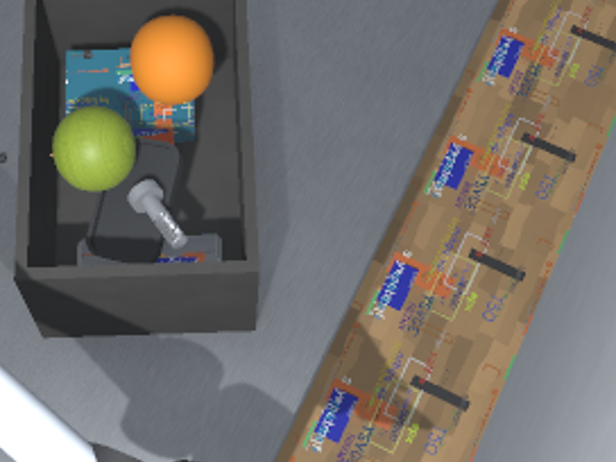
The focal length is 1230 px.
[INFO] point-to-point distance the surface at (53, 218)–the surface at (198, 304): 18.8 cm
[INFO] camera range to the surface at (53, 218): 116.5 cm
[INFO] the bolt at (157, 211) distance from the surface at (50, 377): 19.4 cm
